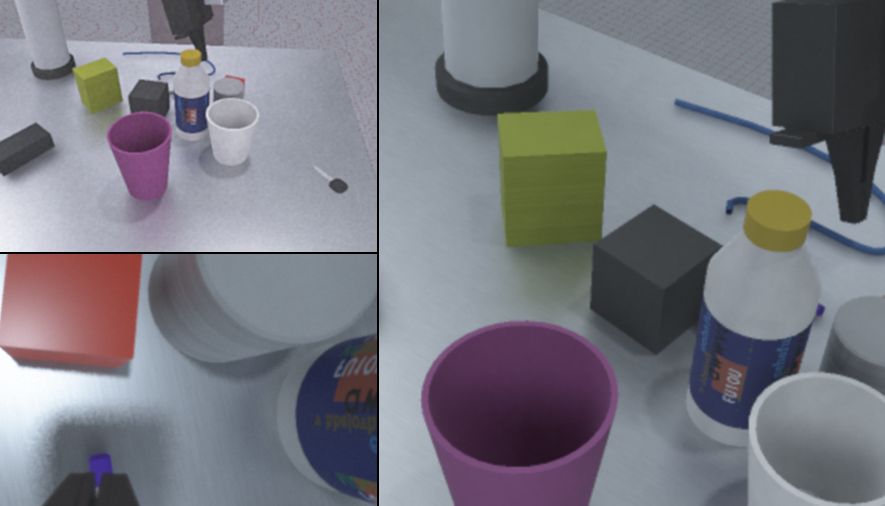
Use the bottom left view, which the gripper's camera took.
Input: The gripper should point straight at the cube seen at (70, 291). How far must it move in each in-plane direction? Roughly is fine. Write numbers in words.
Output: One centimetre to the left and three centimetres up.
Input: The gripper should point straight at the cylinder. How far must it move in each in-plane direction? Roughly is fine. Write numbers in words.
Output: Four centimetres to the right and four centimetres up.
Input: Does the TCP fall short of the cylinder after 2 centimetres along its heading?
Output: Yes.
